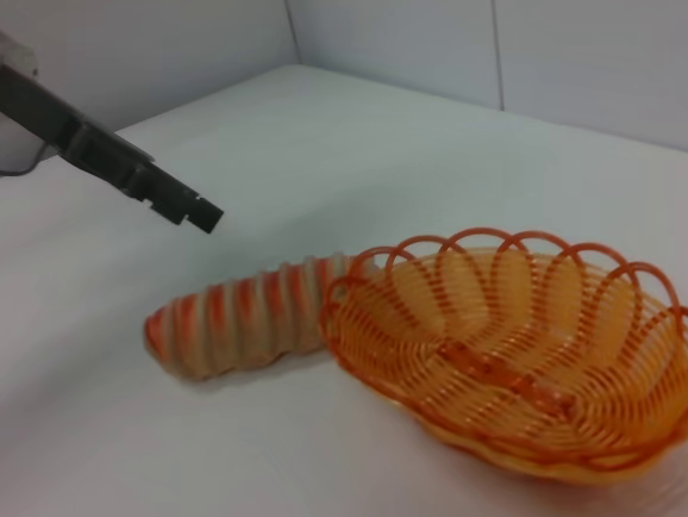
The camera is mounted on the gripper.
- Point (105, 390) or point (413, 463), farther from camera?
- Point (105, 390), I'd say.
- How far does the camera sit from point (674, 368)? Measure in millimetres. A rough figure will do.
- Estimated at 308 millimetres.
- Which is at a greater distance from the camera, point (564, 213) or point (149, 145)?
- Point (149, 145), it's more distant.
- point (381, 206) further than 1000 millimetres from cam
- No.
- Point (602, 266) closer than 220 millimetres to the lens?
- No.
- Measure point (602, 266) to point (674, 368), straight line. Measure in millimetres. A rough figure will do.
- The distance is about 136 millimetres.
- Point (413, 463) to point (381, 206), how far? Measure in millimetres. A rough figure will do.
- approx 270 millimetres
